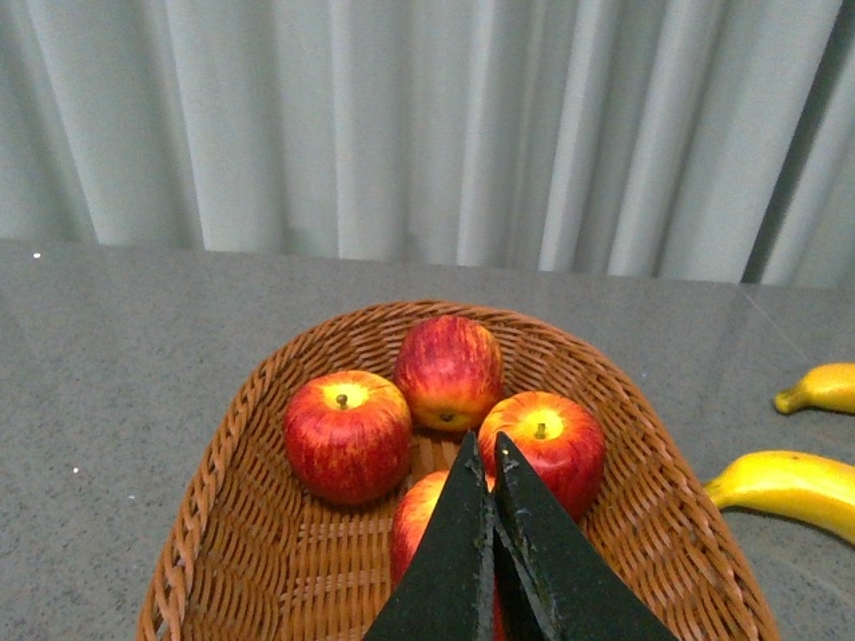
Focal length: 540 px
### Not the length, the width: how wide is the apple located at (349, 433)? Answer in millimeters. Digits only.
67

